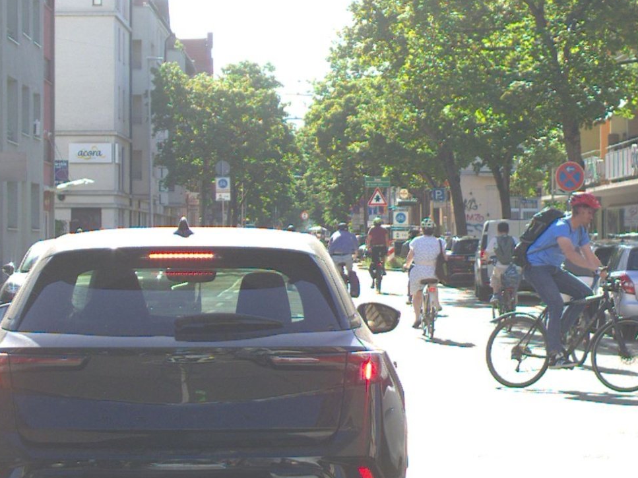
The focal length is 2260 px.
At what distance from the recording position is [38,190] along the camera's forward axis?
215 feet

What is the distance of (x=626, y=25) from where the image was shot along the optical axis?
41.4 metres

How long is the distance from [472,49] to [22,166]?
16361mm

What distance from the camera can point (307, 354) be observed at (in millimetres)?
8251

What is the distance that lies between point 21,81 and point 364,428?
54598 millimetres

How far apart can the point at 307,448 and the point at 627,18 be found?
112 ft

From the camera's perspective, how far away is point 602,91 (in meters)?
45.0

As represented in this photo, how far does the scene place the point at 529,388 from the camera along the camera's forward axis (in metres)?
21.5

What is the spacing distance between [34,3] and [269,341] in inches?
2282

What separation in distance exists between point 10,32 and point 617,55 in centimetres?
2031

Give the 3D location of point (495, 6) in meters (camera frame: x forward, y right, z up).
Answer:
(43.01, 3.36, 4.39)

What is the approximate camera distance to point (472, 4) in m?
43.2

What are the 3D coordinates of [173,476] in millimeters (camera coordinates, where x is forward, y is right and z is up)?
(8207, -530, -857)

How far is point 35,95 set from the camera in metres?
65.3

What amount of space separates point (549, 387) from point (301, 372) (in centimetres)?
1373

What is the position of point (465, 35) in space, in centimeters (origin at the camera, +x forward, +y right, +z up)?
(4716, 305, 421)

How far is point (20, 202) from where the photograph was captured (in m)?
62.0

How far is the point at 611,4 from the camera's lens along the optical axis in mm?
41864
